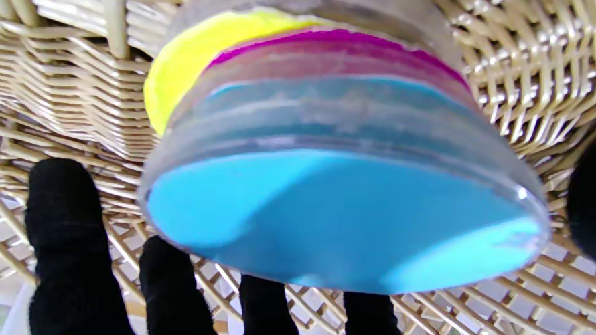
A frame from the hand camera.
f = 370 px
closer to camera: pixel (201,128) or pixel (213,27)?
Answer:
pixel (201,128)
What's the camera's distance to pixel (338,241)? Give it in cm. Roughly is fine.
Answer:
7 cm
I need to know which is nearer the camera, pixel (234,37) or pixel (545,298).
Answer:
pixel (234,37)
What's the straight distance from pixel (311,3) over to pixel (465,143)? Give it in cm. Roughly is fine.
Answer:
4 cm
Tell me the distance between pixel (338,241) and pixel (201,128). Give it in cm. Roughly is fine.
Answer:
3 cm
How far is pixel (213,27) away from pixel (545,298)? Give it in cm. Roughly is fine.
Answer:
16 cm
